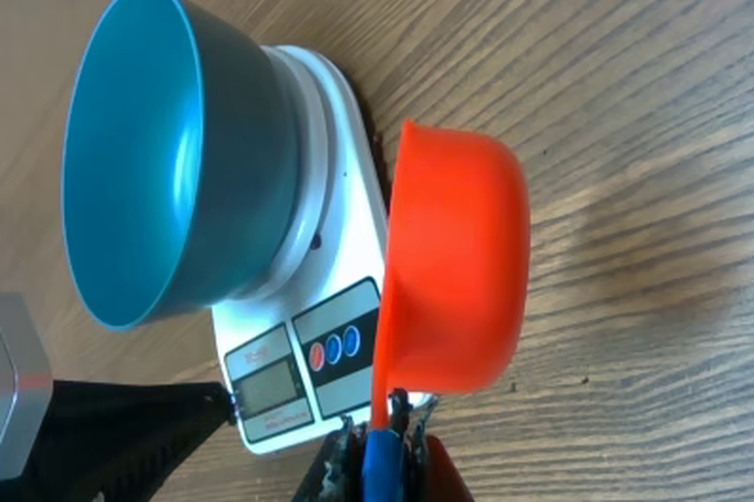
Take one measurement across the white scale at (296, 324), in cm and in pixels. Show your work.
Actual size ≈ 21.5 cm
Edge pixels: (281, 448), (322, 58)
Apparent size = √((322 − 281)² + (448 − 58)²) = 392 px
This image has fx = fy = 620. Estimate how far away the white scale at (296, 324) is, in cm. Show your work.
Depth = focal length × actual size ÷ apparent size = 620 × 21.5 ÷ 392 = 34.0 cm
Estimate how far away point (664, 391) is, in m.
0.215
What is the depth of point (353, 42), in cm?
34.5
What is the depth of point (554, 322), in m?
0.247
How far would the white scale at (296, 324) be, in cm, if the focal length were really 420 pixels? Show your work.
Depth = focal length × actual size ÷ apparent size = 420 × 21.5 ÷ 392 = 23.0 cm
